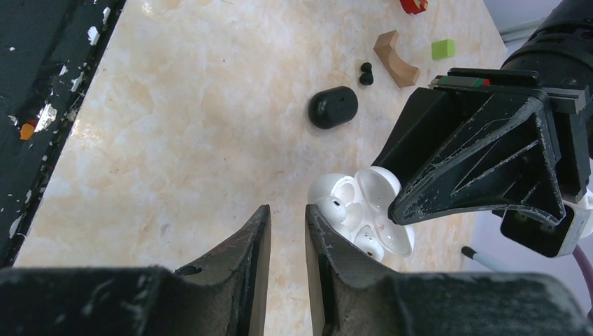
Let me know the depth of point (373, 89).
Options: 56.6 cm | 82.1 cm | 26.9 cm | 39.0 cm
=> 39.0 cm
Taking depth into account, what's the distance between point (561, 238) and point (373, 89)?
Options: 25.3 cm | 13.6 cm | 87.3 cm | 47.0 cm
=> 25.3 cm
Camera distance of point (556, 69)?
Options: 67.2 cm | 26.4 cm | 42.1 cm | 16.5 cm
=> 16.5 cm
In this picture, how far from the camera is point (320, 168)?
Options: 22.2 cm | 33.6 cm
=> 33.6 cm
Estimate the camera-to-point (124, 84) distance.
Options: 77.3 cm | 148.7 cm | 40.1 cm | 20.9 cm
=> 20.9 cm
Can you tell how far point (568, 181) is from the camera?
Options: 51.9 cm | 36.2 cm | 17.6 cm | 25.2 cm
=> 17.6 cm
